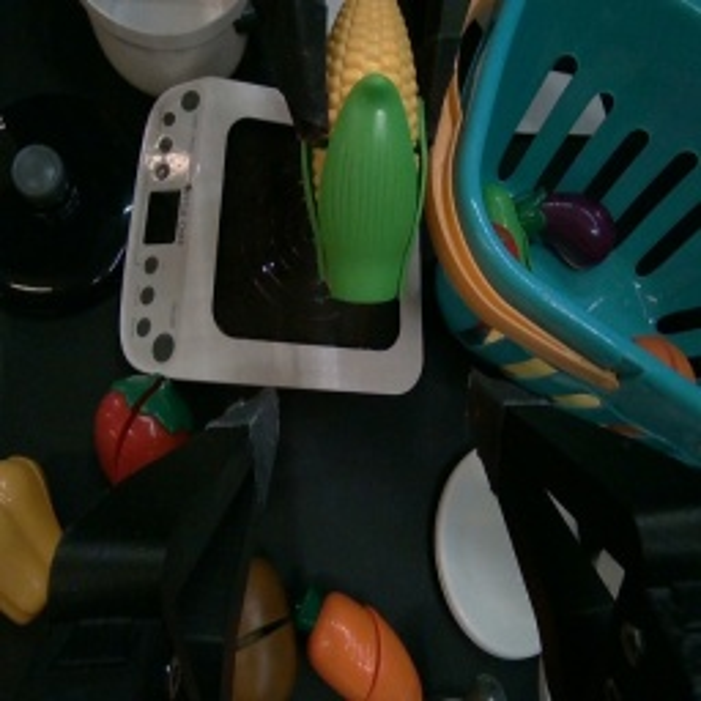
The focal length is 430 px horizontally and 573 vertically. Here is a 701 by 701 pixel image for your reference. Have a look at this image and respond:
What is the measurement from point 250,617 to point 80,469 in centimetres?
12.6

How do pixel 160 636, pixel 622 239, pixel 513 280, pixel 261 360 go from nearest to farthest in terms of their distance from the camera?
pixel 160 636 → pixel 513 280 → pixel 261 360 → pixel 622 239

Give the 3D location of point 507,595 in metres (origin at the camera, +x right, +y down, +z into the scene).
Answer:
(0.103, 0.120, 0.279)

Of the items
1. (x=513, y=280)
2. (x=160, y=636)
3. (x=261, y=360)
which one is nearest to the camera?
(x=160, y=636)

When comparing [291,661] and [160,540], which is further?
[291,661]

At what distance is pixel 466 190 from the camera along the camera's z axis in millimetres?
195

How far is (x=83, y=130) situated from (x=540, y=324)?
0.994ft

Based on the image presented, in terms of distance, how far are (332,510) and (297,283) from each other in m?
0.11

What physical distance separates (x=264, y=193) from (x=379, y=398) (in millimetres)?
129

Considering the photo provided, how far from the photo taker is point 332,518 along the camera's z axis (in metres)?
0.27

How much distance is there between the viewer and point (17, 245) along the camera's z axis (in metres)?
0.26

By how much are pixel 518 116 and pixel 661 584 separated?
0.29 metres

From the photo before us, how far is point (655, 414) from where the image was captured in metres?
0.20

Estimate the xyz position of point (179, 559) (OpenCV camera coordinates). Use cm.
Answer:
(-3.1, 2.8, 7.7)

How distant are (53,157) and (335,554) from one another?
0.834 ft

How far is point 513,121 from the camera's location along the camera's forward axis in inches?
12.09

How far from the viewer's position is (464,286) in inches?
7.67

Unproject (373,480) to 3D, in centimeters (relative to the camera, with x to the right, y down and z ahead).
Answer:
(1.5, 6.5, 28.5)

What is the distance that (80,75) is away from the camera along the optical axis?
315 millimetres

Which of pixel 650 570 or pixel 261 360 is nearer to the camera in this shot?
pixel 650 570

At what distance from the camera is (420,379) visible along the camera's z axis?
310 millimetres

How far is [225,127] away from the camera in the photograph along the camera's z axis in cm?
28.6

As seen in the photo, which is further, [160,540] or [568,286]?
[568,286]
